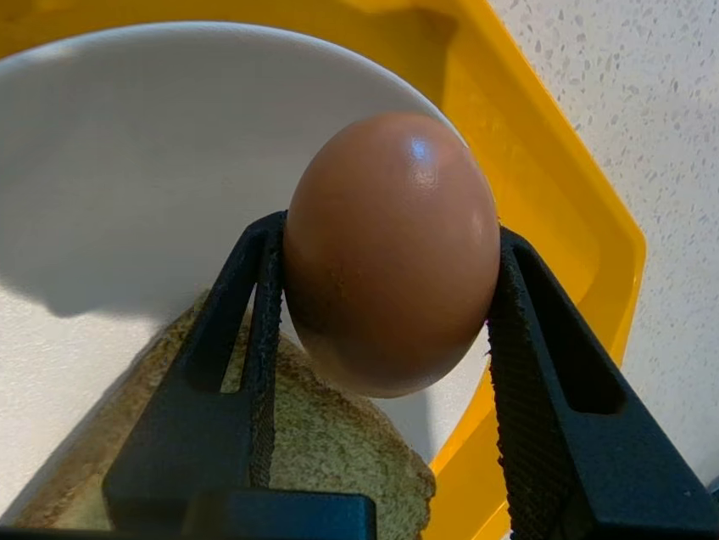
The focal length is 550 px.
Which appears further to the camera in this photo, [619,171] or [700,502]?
[619,171]

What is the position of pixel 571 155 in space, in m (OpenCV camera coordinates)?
(0.073, -0.039, 0.191)

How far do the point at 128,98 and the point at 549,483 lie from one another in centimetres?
9.9

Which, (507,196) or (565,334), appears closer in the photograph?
(565,334)

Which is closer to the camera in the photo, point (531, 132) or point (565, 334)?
point (565, 334)

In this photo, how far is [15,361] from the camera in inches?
4.64

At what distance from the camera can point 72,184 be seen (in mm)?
105

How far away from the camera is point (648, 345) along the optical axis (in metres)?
0.327

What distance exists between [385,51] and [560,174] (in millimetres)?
88

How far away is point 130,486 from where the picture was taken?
6.7cm

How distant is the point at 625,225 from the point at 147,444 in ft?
0.695

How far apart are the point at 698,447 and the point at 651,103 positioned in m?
0.384

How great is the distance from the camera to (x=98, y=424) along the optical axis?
0.135m

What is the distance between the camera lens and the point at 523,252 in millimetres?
113

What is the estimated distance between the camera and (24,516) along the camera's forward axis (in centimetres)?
13.6

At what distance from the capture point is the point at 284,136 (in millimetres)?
123

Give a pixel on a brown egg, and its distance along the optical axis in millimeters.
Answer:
(391, 245), 96 millimeters

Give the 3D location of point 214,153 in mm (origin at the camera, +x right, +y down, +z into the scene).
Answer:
(-32, -25, 117)
